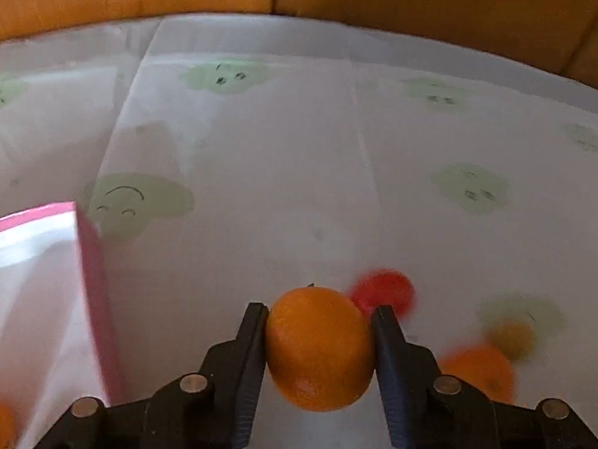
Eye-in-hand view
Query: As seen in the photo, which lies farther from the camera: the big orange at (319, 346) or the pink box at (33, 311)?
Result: the pink box
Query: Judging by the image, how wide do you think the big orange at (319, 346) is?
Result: 3.1 cm
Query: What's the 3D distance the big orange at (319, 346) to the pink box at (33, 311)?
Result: 14.8 cm
